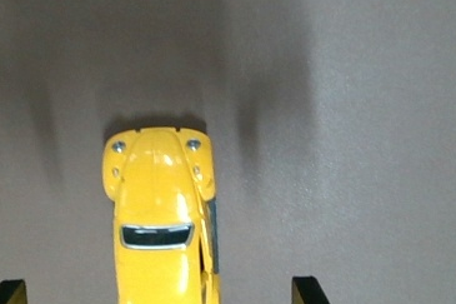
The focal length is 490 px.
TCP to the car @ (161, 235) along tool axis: 1.4 centimeters
